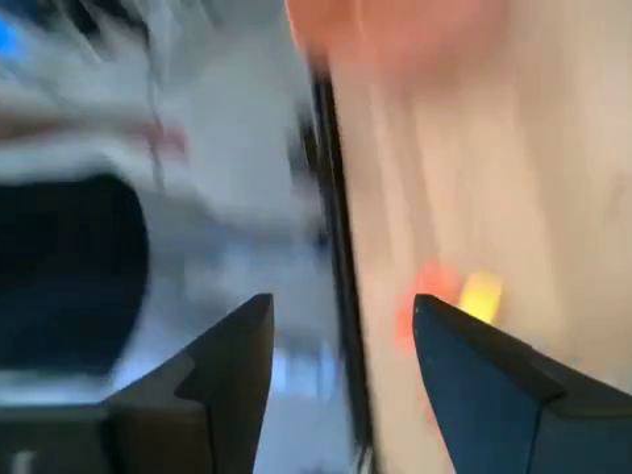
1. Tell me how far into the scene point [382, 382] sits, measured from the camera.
42.1 centimetres.
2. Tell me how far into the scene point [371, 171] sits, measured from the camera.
44.0 centimetres.
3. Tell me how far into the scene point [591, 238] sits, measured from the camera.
31.5 centimetres.
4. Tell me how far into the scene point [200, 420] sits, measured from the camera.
5.1 centimetres.
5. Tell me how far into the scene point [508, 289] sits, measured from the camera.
35.0 centimetres.
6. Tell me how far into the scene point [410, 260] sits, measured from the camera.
40.7 centimetres.
